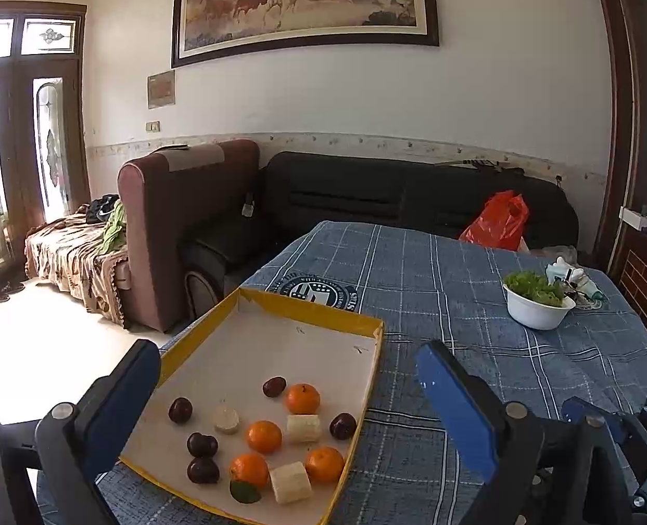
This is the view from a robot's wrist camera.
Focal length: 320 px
Find the distance between the yellow-rimmed tray seen at x=317, y=316 and the camera. No need to be exact. Answer in a sentence.
Answer:
As far as I can tell, the yellow-rimmed tray seen at x=317, y=316 is 47 cm from the camera.
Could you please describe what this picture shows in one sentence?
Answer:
A living room with sofas along the wall and, in front of the robot grippers, a table with a blue cloth holding a yellow-edged tray of orange fruits, dark round fruits and pale pieces, beside a white bowl of greens and a red plastic bag.
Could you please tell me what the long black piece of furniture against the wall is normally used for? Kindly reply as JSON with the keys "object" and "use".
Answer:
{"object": "sofa", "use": "sitting or lounging on"}
Camera-to-spot at pixel x=194, y=463 range? No need to be exact. Answer in a sentence.
Answer:
The spot at pixel x=194, y=463 sits 23 cm from the camera.
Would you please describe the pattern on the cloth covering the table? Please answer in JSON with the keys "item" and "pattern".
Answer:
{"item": "tablecloth", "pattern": "checked, with pale lines crossing on blue"}
